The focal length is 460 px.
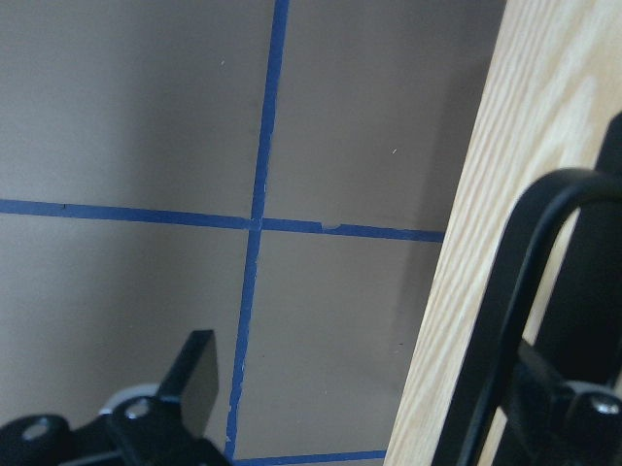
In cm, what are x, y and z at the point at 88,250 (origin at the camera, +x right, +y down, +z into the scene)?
(-17.2, 1.5, 34.0)

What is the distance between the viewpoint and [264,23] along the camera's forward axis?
32.1 centimetres

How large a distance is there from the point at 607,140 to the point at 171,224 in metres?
0.29

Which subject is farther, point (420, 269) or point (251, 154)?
point (420, 269)

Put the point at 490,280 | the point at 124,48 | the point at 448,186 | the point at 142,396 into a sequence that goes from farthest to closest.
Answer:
the point at 448,186
the point at 124,48
the point at 490,280
the point at 142,396

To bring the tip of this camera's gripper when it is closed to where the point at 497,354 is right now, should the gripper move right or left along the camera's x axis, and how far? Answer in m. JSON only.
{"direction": "right", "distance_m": 0.037}

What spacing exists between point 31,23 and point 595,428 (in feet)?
1.17

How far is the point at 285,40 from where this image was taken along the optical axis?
32.7 cm

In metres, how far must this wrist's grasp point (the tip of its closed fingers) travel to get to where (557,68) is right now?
0.15

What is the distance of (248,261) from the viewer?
37.1cm

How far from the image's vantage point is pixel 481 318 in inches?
5.10

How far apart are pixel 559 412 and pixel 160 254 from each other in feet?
1.00

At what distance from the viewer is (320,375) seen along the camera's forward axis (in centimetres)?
42.1

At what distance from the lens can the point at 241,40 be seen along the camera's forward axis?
321 mm

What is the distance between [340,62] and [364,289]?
0.628 feet

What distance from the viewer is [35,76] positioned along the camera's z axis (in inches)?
11.77

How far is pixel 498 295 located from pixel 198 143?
0.869ft

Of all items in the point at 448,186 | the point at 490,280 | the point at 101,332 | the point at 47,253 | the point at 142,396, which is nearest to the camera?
the point at 142,396

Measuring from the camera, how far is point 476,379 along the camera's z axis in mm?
128

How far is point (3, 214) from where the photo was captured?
1.047ft

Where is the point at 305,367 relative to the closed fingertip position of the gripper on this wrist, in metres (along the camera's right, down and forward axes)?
(-0.024, 0.086, 0.256)

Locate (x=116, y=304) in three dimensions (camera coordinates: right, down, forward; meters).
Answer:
(-0.159, 0.057, 0.357)

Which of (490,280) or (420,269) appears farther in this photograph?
(420,269)

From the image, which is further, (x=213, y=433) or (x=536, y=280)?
(x=213, y=433)

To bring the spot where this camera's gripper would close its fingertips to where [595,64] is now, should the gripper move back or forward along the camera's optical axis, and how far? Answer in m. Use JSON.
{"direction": "forward", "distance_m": 0.024}

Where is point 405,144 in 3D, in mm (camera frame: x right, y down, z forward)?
(71, -72, 372)

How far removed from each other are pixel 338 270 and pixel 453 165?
133mm
